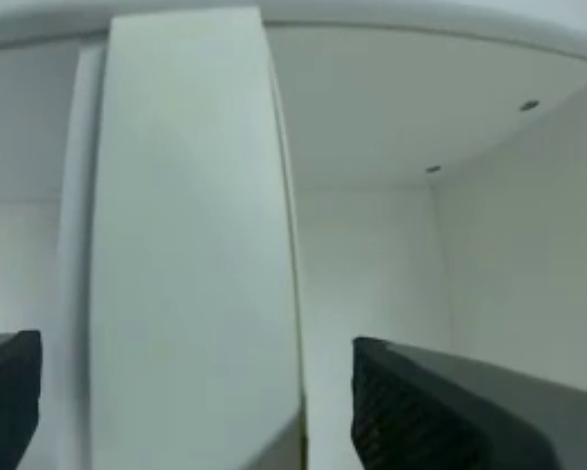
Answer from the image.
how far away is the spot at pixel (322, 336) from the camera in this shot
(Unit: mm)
337 millimeters.
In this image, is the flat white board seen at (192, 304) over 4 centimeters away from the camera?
Yes.
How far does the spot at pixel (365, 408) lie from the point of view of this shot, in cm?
8.8 centimeters.
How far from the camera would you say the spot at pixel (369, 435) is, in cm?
8.6 centimeters.
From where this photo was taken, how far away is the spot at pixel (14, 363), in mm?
61 millimeters.
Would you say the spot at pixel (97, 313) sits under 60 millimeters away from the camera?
No.
